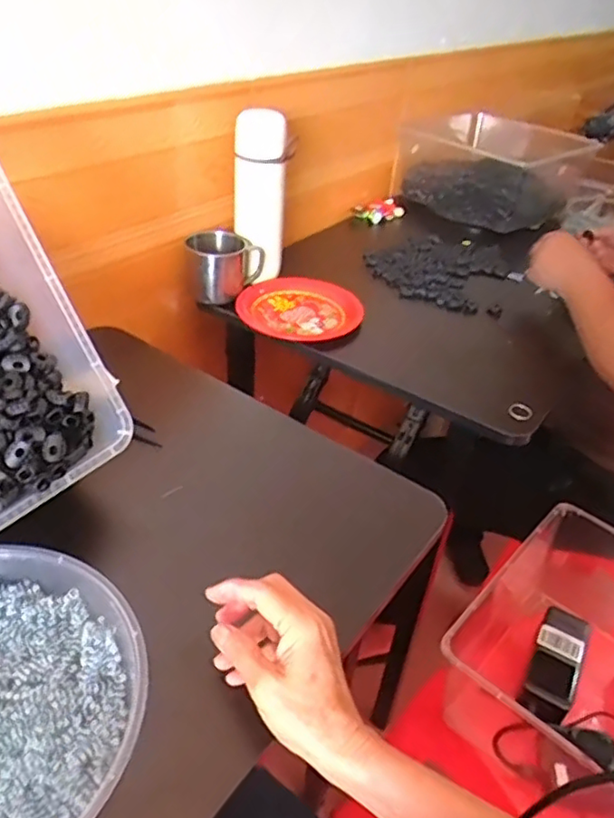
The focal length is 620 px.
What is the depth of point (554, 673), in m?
0.73
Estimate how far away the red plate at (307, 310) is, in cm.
87.4
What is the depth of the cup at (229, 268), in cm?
86.6
